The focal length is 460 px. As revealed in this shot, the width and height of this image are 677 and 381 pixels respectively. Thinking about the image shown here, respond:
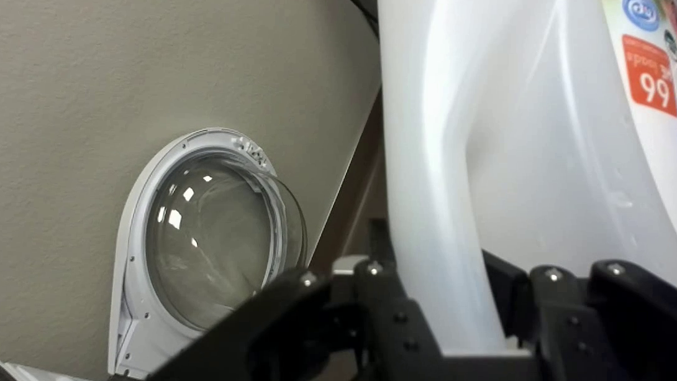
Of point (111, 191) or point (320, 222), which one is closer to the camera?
point (111, 191)

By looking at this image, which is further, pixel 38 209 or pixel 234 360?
pixel 38 209

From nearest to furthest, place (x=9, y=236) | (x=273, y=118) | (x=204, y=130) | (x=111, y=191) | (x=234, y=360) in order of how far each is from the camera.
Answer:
(x=234, y=360) < (x=9, y=236) < (x=111, y=191) < (x=204, y=130) < (x=273, y=118)

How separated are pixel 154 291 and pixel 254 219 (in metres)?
0.307

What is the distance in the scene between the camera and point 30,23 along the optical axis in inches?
28.04

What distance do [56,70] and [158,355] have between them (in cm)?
52.3

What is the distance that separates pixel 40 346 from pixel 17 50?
1.577 feet

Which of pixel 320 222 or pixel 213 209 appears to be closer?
pixel 213 209

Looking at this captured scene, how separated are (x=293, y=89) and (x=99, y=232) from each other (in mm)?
585

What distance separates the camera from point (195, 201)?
3.063ft

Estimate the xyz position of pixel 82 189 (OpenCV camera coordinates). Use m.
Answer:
(-0.448, -0.001, 0.783)

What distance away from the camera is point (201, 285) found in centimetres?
88.4

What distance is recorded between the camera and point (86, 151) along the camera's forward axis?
785mm

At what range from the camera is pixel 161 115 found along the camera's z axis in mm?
892

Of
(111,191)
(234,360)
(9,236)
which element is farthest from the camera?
(111,191)

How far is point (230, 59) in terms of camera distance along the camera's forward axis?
101.4 cm

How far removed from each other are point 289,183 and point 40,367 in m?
0.652

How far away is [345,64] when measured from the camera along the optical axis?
1329 millimetres

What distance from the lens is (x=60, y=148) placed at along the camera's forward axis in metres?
0.753

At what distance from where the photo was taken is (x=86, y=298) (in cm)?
79.0

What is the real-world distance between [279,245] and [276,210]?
8.2cm

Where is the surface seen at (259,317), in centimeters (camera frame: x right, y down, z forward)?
(-1.8, 2.9, 10.5)

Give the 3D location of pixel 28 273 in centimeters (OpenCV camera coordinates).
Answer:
(-50.4, 13.4, 72.1)
